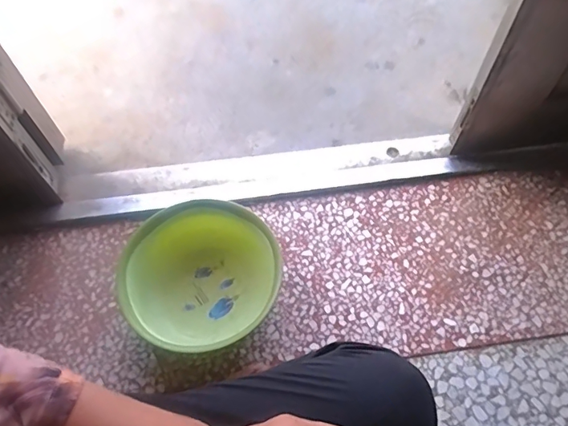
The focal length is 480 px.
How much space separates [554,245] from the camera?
0.90 meters

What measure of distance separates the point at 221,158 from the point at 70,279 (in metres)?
0.38

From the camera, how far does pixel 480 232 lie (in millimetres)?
917

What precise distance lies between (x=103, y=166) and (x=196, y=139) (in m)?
0.20

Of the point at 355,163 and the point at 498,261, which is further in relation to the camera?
the point at 355,163

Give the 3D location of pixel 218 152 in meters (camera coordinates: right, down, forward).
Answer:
(-0.139, -0.130, 1.037)

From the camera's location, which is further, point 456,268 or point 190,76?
point 190,76

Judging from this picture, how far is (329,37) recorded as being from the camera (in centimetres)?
119.2

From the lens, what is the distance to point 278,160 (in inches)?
39.83

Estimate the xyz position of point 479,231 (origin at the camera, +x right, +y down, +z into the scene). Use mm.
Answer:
(376, 35, 918)

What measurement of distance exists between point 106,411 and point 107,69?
1012 mm

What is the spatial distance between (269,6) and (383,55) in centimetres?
33.4

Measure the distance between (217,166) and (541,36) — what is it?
0.63m

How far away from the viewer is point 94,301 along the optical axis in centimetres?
86.7

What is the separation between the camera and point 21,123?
850mm

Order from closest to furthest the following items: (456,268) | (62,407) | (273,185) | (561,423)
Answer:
(62,407) < (561,423) < (456,268) < (273,185)

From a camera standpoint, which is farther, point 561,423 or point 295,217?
point 295,217

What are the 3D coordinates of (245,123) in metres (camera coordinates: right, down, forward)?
(-0.086, -0.197, 1.073)

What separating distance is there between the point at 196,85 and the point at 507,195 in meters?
0.72

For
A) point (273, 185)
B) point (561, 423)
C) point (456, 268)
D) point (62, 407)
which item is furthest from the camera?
point (273, 185)

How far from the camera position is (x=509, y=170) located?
0.98 metres

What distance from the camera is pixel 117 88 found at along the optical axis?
112.4cm

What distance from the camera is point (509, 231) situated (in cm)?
91.6
